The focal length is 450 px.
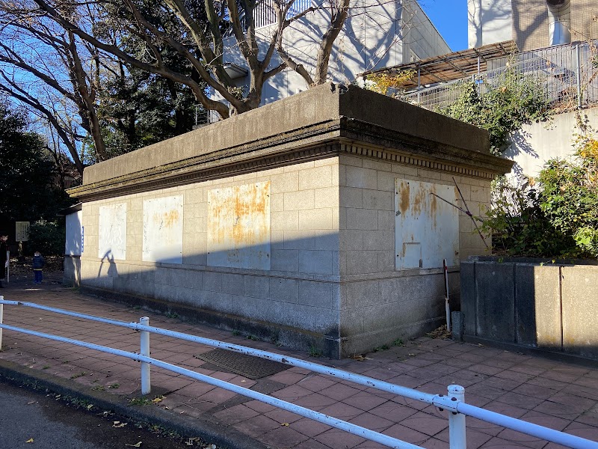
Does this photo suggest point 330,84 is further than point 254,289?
No

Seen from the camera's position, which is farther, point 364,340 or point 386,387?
point 364,340

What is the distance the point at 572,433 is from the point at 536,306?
2576 millimetres

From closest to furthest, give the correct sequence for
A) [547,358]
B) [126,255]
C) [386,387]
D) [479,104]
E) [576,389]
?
[386,387] → [576,389] → [547,358] → [126,255] → [479,104]

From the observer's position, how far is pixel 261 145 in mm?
6691

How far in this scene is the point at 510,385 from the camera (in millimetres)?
4793

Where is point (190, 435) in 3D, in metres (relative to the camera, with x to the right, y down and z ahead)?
(-0.90, 1.77, 3.72)

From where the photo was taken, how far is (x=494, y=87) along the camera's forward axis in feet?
41.5

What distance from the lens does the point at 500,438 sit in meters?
3.54

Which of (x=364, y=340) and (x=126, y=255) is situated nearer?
(x=364, y=340)

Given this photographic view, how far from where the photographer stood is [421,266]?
7.08 meters

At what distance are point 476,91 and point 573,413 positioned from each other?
10.6 m

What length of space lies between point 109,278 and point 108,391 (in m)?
6.90

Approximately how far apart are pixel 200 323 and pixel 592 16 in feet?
45.8

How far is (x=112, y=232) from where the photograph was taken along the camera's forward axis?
10977 mm

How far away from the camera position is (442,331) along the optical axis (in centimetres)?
717

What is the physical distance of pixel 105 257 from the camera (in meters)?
11.2

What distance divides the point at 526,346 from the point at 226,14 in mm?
19157

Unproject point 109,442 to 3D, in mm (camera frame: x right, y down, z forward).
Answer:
(-1579, 1816, 3709)

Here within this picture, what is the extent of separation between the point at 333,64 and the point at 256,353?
16.5 m

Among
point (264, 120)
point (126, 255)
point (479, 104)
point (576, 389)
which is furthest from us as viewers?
point (479, 104)

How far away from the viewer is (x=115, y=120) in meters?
21.7

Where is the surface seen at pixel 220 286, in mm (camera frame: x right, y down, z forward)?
(-1363, 1066, 7695)
